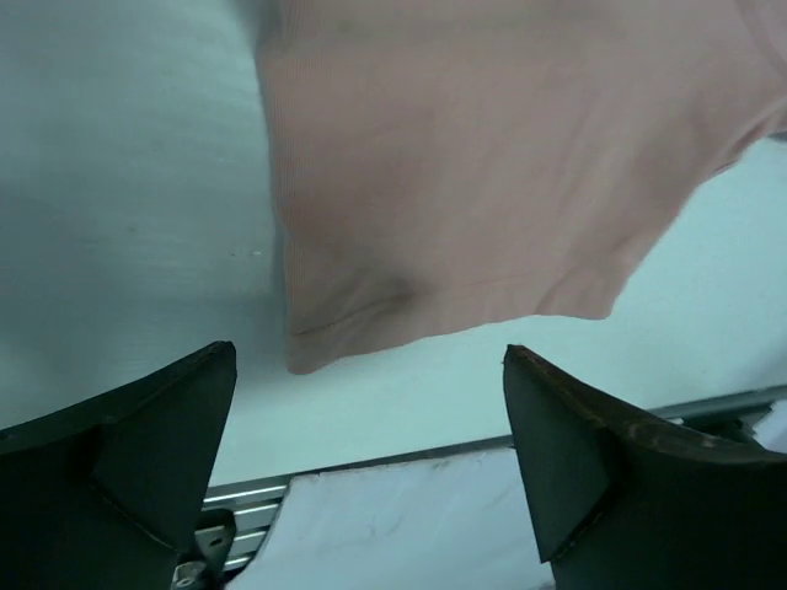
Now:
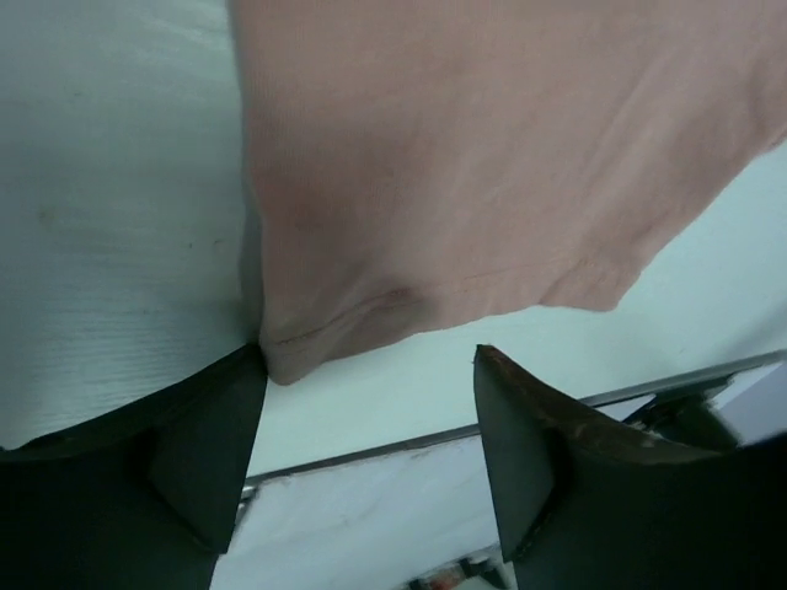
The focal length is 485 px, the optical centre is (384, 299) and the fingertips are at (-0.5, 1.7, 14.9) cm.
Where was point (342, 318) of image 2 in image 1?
[352, 317]
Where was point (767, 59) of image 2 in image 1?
[703, 90]
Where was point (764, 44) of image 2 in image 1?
[698, 78]
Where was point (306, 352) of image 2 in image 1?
[322, 345]
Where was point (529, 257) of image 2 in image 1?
[517, 269]
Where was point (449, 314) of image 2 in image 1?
[450, 319]
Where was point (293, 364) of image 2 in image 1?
[311, 355]
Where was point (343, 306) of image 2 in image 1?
[353, 306]
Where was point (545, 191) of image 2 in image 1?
[522, 209]
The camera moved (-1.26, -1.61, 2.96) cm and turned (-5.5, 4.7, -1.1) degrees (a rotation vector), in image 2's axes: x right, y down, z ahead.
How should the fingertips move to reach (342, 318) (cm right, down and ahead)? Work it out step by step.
In image 1: (352, 317)
Lens distortion: small
With the camera's turn undone = (352, 317) rotated by (5.5, -4.7, 1.1) degrees = (312, 269)
Shift in y = 269 − 318 = -49 px
Pixels from centre = 269 − 299 = -30 px
Depth = (focal length × move down − pixels from centre × move ahead) ÷ shift = (485 × (-1.61) − (-30) × 2.96) ÷ (-49) = (-780.85 − (-88.8)) ÷ (-49) = -692.05 ÷ (-49) = 14.1 cm
Right of the camera = (x − centre x) × depth ÷ focal length = (342 − 384) × 14.1 ÷ 485 = -1.2 cm
Down from the camera = (y − centre y) × depth ÷ focal length = (318 − 299) × 14.1 ÷ 485 = 0.6 cm
Offset = (right, down, depth) − fingertips = (-1.2, 0.6, 14.1) − (-0.5, 1.7, 14.9) = (-0.7, -1.1, -0.8) cm
Between the fingers? maybe
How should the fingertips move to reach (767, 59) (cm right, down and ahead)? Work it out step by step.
In image 1: (703, 90)
Lens distortion: small
With the camera's turn undone = (703, 90) rotated by (5.5, -4.7, 1.1) degrees = (666, 50)
Shift in x = 666 − 767 = -101 px
Pixels from centre = 666 − 384 = 282 px
Depth = (focal length × move right − pixels from centre × move ahead) ÷ shift = (485 × (-1.26) − 282 × 2.96) ÷ (-101) = (-611.1 − 834.72) ÷ (-101) = -1445.82 ÷ (-101) = 14.3 cm
Right of the camera = (x − centre x) × depth ÷ focal length = (767 − 384) × 14.3 ÷ 485 = 11.3 cm
Down from the camera = (y − centre y) × depth ÷ focal length = (59 − 299) × 14.3 ÷ 485 = -7.1 cm
Offset = (right, down, depth) − fingertips = (11.3, -7.1, 14.3) − (-0.5, 1.7, 14.9) = (11.8, -8.8, -0.6) cm
Between the fingers? no
